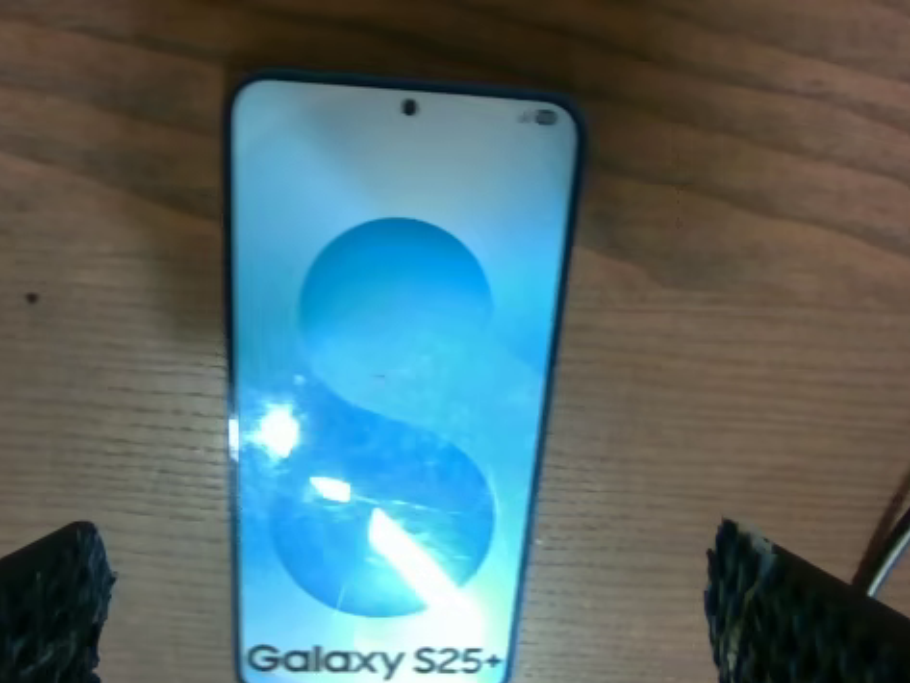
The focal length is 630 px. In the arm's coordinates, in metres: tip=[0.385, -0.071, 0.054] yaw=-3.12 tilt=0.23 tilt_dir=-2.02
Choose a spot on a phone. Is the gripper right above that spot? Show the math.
Phone: at (404, 179)
Spot straight below the gripper: (393, 433)
Error right in the picture ~ 0.002 m
Error up in the picture ~ 0.057 m
Picture right, in the arm's axes = (cos(yaw), sin(yaw)) = (cos(-3.12), sin(-3.12)) = (-1.000, -0.022)
Picture up, in the arm's axes = (-sin(yaw), cos(yaw)) = (0.022, -1.000)
Move = error right * picture right + error up * picture up = 0.002 * (-1.000, -0.022) + 0.057 * (0.022, -1.000) = (-0.001, -0.057) m
Target = tip + move = (0.385, -0.071) + (-0.001, -0.057) = (0.384, -0.128) m
Length of the move = sqrt((-0.001)**2 + (-0.057)**2) = 0.057 m
Lined up (within 0.02 m)? 0.057 >= 0.02, so no
